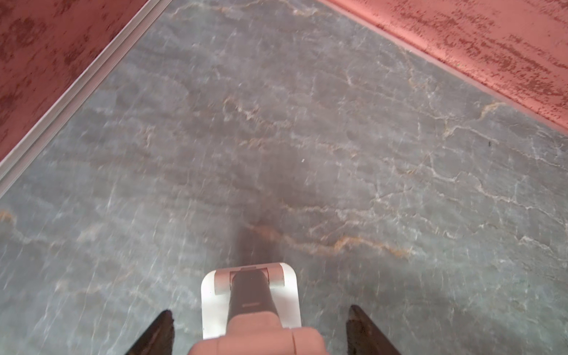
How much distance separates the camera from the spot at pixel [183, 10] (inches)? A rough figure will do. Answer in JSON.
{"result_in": 12}

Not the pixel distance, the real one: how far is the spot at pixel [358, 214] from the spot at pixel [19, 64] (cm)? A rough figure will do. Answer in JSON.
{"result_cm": 39}

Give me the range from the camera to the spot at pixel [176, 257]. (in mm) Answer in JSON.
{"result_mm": 221}

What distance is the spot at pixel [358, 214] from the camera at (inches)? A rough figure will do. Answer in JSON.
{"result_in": 11}

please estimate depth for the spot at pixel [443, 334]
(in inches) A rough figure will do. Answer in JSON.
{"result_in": 10}

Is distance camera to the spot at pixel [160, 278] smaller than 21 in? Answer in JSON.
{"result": true}

